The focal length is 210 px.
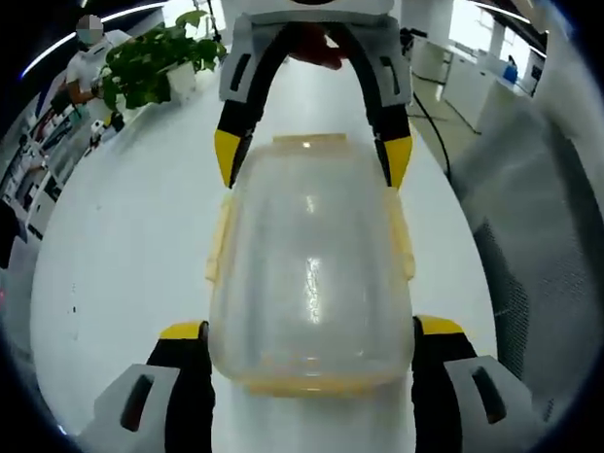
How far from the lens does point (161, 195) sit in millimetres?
245

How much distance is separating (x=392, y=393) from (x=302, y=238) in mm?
156

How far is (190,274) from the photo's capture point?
0.606 feet

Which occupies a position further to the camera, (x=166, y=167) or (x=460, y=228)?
(x=166, y=167)

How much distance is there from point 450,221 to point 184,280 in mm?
298

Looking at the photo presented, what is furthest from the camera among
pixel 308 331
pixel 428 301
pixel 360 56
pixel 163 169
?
pixel 163 169

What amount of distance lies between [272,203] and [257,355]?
0.392 ft

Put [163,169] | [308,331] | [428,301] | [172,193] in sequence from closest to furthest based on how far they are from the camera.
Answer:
[308,331] < [428,301] < [172,193] < [163,169]

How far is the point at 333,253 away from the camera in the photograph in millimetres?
155

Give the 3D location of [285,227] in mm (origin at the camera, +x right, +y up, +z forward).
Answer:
(-13, -1, 167)

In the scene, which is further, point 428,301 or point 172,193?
point 172,193

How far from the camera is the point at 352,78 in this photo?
40.7cm

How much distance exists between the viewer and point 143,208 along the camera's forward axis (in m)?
0.238

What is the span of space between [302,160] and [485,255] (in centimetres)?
25.5

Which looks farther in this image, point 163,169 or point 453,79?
point 453,79

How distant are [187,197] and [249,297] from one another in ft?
0.566

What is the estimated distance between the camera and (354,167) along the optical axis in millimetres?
172

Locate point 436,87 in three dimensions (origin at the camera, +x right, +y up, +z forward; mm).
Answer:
(2130, 2240, 2222)

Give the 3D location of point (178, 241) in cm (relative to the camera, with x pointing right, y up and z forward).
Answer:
(-14.1, -1.7, 20.5)

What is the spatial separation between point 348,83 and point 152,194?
0.460 meters

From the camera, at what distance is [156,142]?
334 millimetres

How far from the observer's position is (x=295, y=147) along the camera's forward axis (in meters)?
0.177

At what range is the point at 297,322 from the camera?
13.0cm
